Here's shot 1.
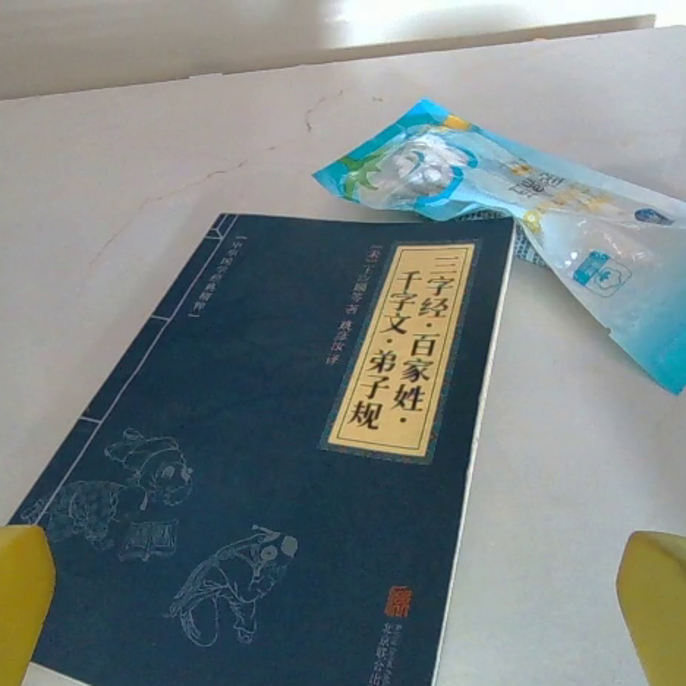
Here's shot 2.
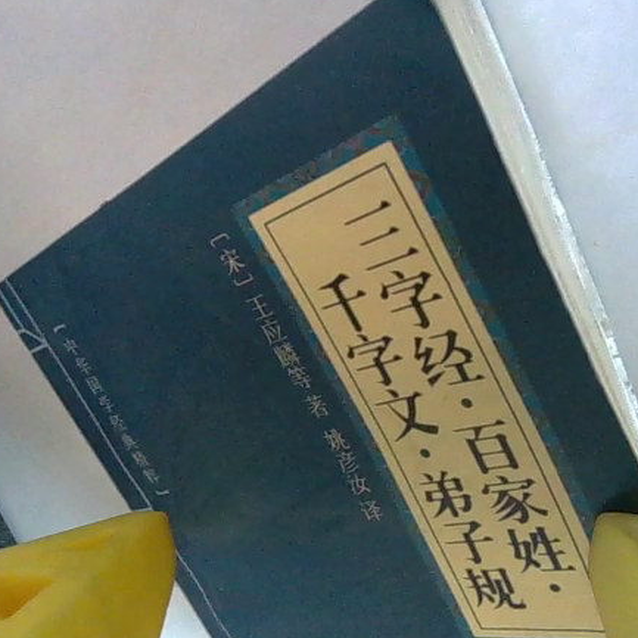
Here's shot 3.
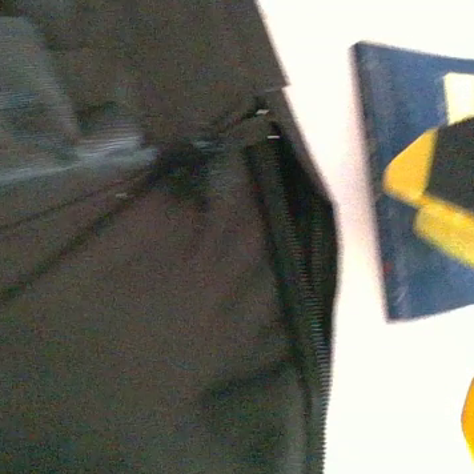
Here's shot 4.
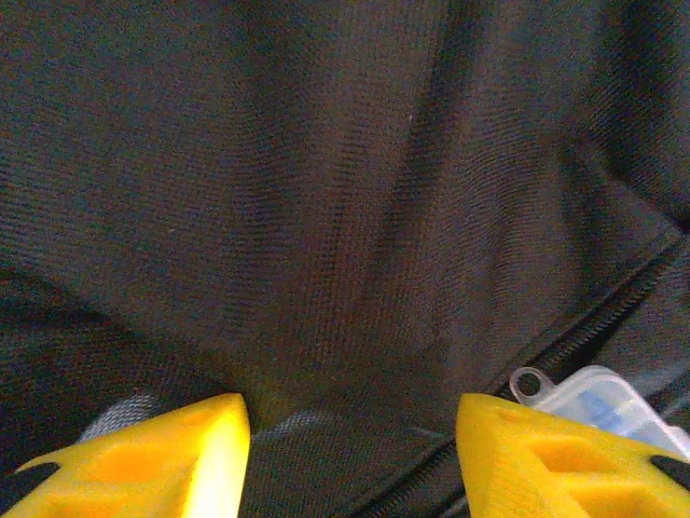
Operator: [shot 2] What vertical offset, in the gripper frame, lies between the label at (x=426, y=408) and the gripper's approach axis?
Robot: Up by 1.6 centimeters.
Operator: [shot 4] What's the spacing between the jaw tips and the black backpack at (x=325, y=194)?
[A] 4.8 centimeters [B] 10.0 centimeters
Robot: A
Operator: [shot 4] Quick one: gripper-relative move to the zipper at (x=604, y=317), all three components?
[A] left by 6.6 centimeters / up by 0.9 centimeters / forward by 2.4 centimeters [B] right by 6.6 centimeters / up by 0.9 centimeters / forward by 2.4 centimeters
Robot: B
